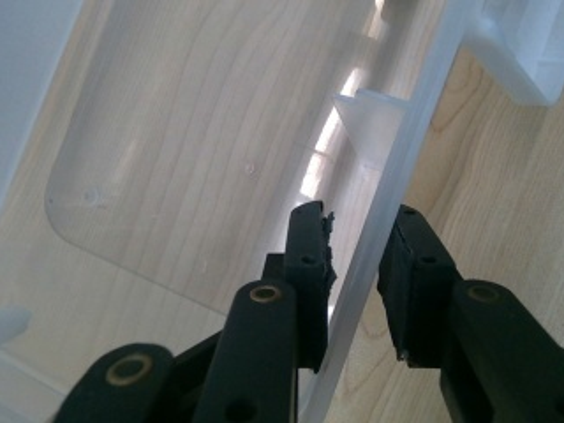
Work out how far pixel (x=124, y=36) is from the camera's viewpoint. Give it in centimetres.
~22.2 centimetres.
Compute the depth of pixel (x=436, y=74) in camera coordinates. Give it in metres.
~0.081 metres.
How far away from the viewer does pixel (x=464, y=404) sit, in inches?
~2.5 inches.
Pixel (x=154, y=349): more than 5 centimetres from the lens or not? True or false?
True.
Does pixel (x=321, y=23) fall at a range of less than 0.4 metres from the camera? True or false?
True.
